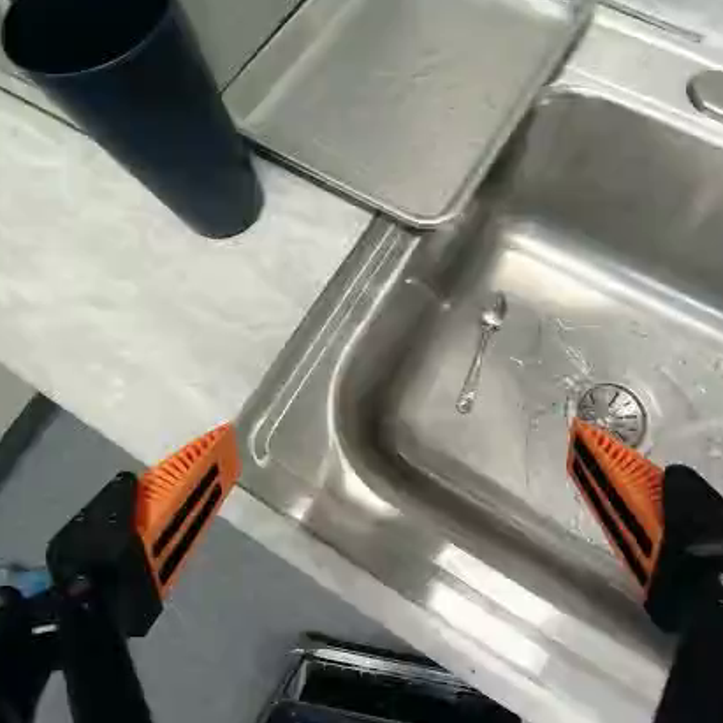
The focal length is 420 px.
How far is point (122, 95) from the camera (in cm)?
20.1
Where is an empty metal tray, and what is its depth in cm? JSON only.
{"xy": [394, 74], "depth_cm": 38.1}
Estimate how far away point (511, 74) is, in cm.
37.6
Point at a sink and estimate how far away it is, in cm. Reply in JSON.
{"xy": [665, 247], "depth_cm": 45.8}
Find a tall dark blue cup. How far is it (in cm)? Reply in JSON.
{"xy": [150, 95], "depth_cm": 20.7}
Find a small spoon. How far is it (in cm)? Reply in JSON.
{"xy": [482, 354], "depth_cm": 51.1}
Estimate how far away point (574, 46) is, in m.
0.384
